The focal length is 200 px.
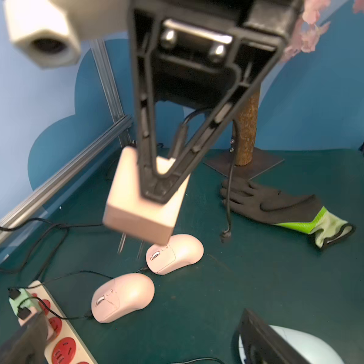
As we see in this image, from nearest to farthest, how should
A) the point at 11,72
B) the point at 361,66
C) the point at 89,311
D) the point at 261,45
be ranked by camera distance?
the point at 261,45 < the point at 89,311 < the point at 11,72 < the point at 361,66

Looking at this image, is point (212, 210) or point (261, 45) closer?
point (261, 45)

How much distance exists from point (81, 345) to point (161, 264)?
159 millimetres

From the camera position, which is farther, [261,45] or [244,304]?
[244,304]

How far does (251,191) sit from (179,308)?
27.3 centimetres

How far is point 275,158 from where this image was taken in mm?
585

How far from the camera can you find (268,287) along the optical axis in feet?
1.099

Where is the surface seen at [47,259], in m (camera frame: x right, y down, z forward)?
(-0.292, 0.157, 0.386)

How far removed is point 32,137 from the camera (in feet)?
1.492

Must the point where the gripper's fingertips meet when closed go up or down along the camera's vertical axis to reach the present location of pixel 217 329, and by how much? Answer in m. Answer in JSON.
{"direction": "down", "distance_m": 0.139}

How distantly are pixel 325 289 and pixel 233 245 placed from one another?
0.133m

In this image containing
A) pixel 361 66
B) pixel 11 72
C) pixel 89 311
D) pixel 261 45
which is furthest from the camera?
pixel 361 66

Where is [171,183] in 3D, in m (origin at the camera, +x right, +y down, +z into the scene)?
(-0.007, 0.001, 0.109)

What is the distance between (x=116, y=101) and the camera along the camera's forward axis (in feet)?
2.278

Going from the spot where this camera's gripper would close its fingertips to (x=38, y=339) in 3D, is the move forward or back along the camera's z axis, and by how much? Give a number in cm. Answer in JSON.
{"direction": "back", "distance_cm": 2.1}

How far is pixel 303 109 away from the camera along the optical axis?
570mm

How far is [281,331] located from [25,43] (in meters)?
0.355

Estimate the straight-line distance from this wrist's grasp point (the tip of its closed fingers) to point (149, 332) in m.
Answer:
0.252

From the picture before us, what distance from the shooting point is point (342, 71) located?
52.1 cm

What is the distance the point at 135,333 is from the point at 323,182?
0.476m

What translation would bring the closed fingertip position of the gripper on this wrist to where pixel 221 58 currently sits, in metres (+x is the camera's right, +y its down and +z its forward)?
(0.033, -0.106, 0.006)

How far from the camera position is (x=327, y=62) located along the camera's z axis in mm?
515

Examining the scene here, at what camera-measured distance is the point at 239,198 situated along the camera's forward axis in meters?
0.462

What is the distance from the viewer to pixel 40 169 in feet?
1.575

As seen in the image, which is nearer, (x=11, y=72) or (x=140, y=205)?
(x=140, y=205)

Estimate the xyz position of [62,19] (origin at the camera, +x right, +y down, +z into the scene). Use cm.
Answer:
(-6.0, -7.6, 9.8)

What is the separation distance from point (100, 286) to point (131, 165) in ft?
0.948
